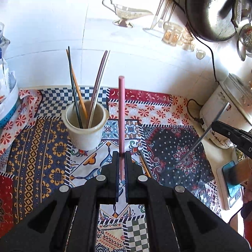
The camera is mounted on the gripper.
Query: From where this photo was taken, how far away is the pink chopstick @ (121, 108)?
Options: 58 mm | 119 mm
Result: 119 mm
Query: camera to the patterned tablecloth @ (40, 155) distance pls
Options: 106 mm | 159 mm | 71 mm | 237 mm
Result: 237 mm
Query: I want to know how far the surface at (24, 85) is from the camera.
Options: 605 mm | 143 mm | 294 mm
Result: 294 mm
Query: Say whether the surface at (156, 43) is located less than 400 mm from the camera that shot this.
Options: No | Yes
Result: Yes
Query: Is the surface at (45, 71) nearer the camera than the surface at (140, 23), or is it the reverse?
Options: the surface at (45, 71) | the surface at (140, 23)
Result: the surface at (140, 23)
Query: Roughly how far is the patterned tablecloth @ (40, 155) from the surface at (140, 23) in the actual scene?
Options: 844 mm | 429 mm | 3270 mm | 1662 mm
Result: 429 mm
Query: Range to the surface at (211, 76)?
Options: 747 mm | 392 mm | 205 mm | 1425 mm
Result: 392 mm
